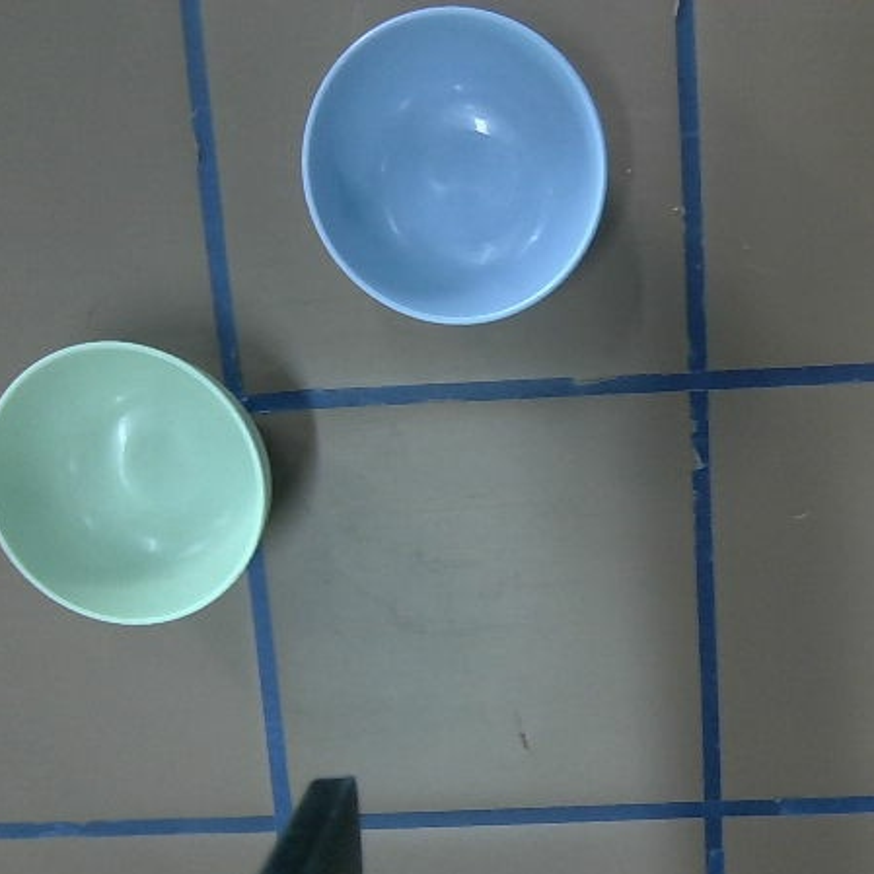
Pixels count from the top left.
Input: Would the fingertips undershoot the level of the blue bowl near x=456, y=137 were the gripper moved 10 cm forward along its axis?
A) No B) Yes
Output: B
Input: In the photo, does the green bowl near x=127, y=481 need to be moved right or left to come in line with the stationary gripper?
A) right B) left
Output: A
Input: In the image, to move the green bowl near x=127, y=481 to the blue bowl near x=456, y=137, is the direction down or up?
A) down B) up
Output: B
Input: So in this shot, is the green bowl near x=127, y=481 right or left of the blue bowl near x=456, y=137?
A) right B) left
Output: B
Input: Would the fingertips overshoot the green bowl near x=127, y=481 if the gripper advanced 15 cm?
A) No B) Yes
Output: A
